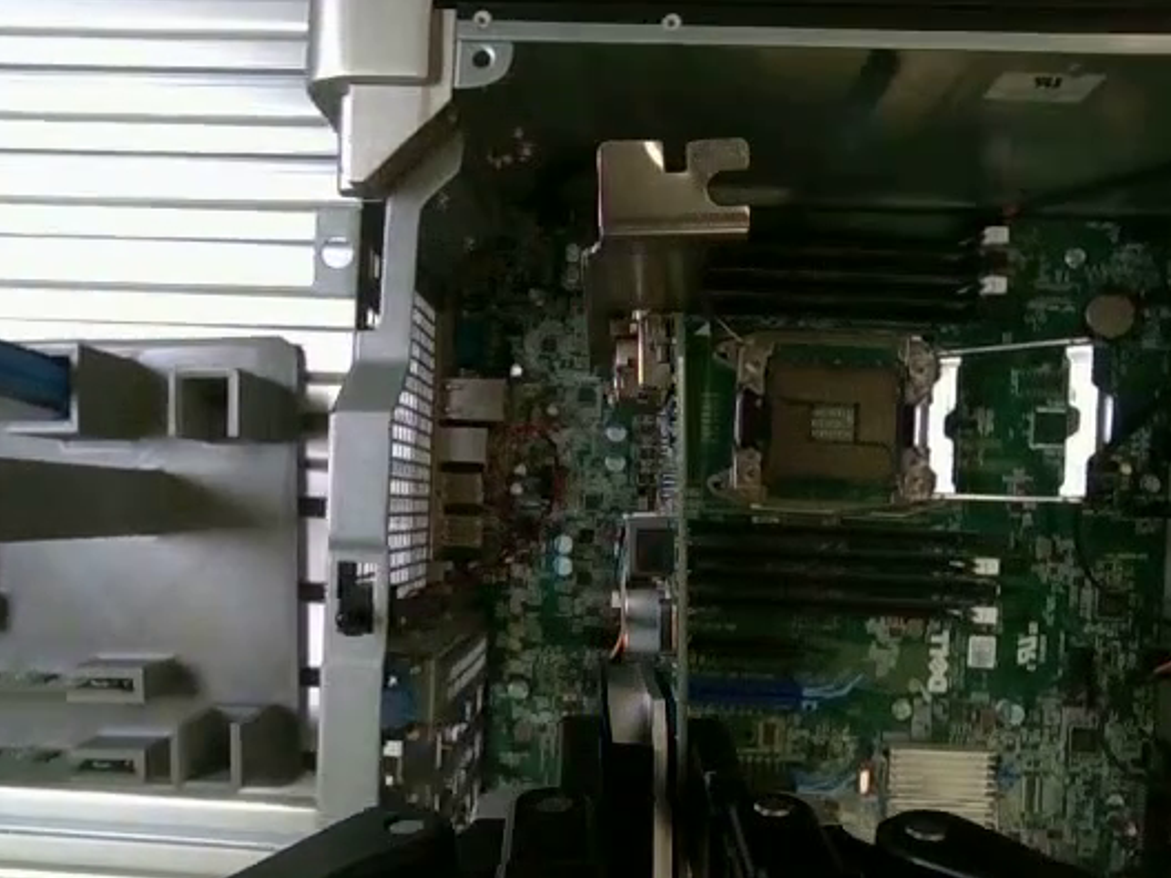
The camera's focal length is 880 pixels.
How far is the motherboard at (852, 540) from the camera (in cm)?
36.9
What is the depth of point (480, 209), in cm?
29.6
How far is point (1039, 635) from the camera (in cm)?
36.5
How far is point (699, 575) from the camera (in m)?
0.37
